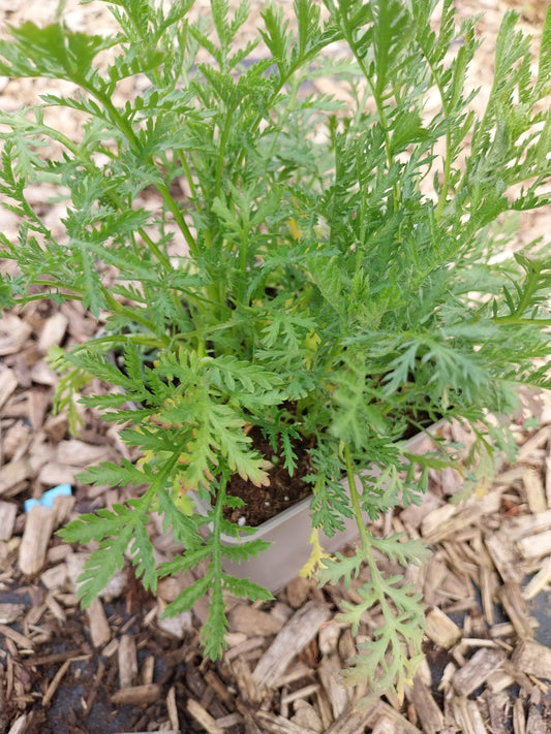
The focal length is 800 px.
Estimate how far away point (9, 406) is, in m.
0.534
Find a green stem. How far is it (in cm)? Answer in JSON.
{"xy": [150, 161], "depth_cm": 33.3}
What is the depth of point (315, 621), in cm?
45.6
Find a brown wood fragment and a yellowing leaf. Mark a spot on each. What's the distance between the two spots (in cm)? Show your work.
Brown wood fragment: at (289, 642), depth ≈ 45.2 cm
Yellowing leaf: at (314, 556), depth ≈ 39.8 cm
Gap in the image plane ≈ 6.2 cm
Depth gap = 45.2 - 39.8 = 5.4 cm
Straight-line distance = sqrt(gap in the image plane^2 + depth gap^2) = sqrt(6.2^2 + 5.4^2) = 8.2 cm
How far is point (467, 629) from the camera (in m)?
0.463
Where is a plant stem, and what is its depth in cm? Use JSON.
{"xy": [356, 501], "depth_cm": 37.1}
